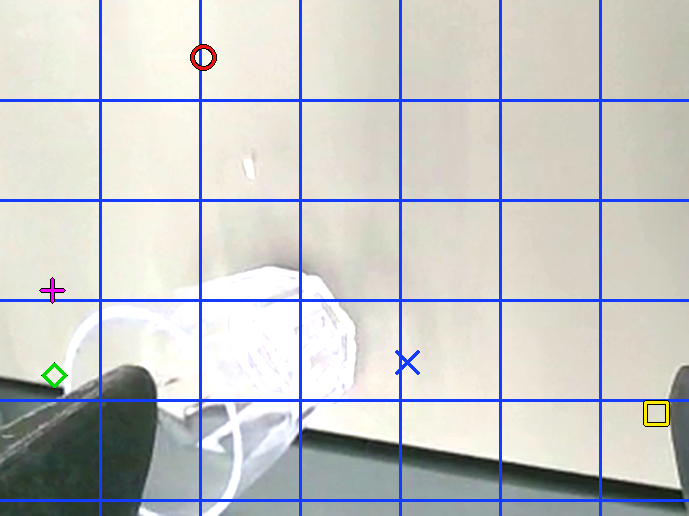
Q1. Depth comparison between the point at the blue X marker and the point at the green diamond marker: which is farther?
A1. point at the green diamond marker

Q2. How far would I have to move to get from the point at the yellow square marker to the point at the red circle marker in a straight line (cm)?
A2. 23.4

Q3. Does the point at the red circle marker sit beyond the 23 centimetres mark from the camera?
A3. yes

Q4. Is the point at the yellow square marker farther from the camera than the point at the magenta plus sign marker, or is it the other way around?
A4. point at the magenta plus sign marker

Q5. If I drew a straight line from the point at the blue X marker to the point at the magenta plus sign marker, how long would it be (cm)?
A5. 21.1

